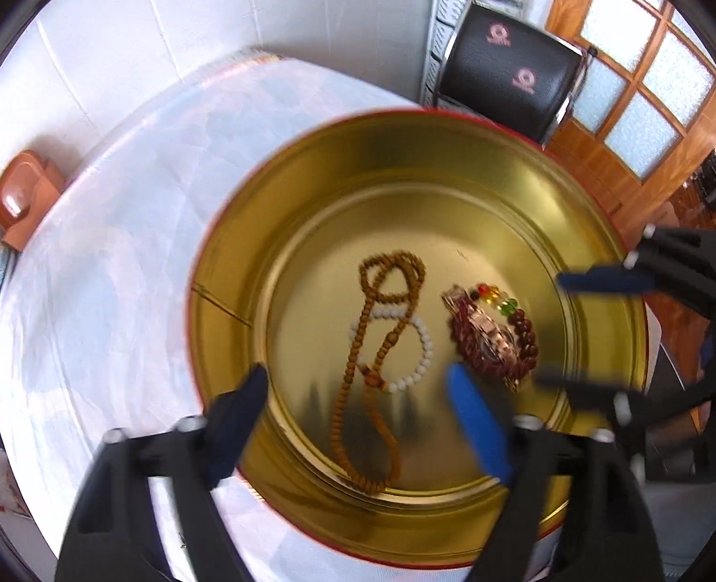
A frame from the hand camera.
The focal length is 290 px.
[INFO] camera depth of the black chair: 493 mm
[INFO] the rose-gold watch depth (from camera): 182 mm
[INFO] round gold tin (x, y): (315, 184)
